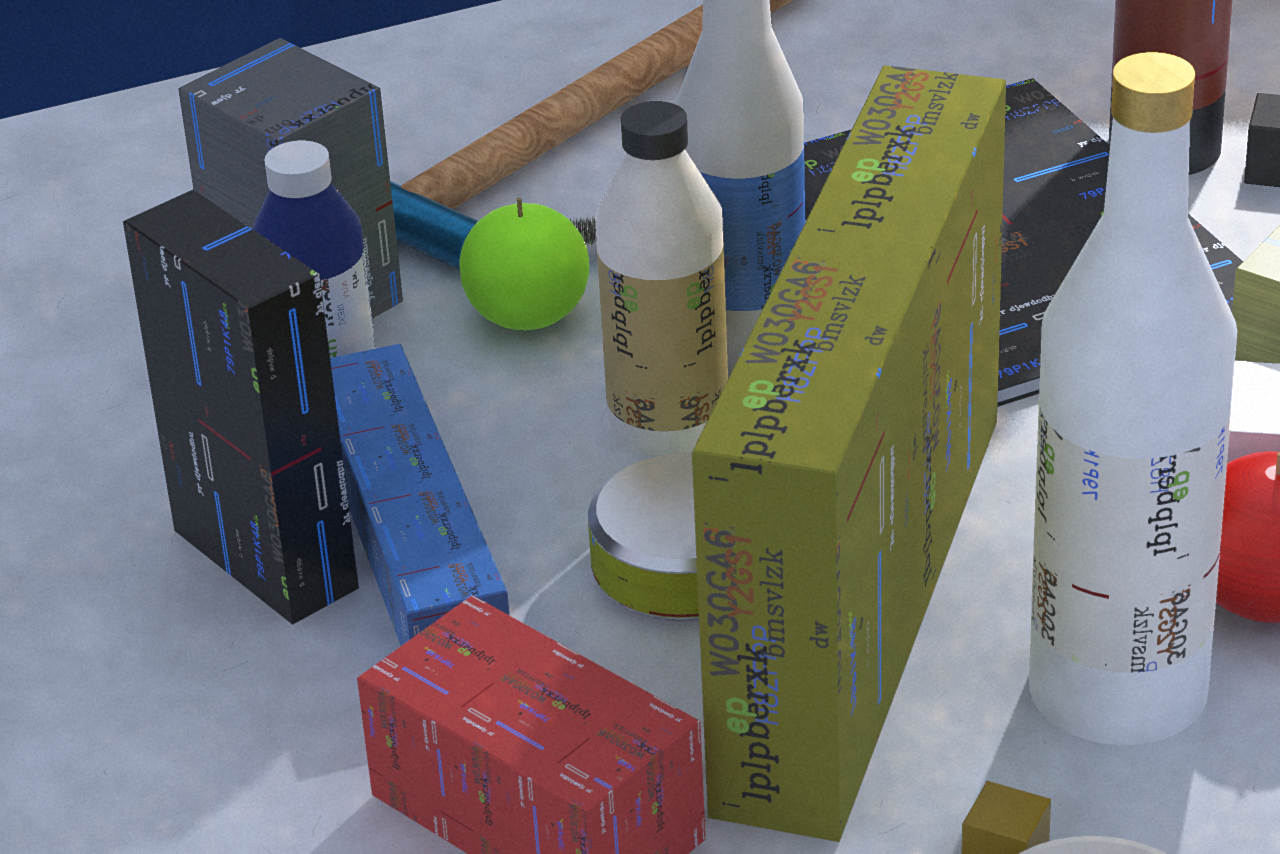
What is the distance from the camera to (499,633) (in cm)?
130.8

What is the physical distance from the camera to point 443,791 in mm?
1287

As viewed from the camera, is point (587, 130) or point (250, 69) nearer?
point (250, 69)

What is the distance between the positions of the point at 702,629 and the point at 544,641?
0.084 m

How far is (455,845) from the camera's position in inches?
51.25

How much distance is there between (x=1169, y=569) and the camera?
4.202 feet

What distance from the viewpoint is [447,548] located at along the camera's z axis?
139.7 centimetres

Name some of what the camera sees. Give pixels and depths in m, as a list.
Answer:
- cube (1005, 821): 1.261 m

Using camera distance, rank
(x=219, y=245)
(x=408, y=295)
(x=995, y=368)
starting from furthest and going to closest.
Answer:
(x=408, y=295)
(x=995, y=368)
(x=219, y=245)

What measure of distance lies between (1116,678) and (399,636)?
12.41 inches

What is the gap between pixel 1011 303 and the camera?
1582 millimetres

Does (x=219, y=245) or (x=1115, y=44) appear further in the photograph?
(x=1115, y=44)

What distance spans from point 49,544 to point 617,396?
27.3 cm

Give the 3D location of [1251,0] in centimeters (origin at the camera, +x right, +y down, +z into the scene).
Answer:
(35.2, -24.6, 183.7)

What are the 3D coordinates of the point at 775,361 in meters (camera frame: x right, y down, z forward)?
(0.053, -0.025, 1.242)

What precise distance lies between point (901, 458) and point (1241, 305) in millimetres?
260

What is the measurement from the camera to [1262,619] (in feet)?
4.508

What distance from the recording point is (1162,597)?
1288mm
